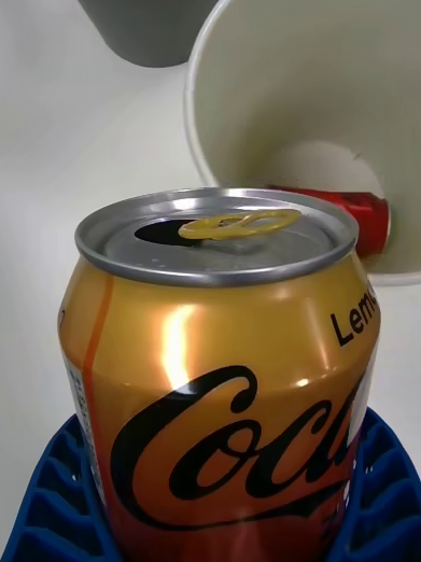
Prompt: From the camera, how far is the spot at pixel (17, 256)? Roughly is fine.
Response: Roughly 19 inches.

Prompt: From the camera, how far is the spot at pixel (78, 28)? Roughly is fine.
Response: Roughly 21 inches.

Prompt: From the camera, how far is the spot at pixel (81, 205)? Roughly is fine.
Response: Roughly 19 inches.

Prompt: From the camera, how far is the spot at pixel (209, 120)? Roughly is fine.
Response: Roughly 10 inches.

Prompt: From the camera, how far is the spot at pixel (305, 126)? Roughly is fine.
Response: Roughly 16 inches.

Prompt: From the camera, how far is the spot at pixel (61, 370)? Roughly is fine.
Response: Roughly 18 inches.

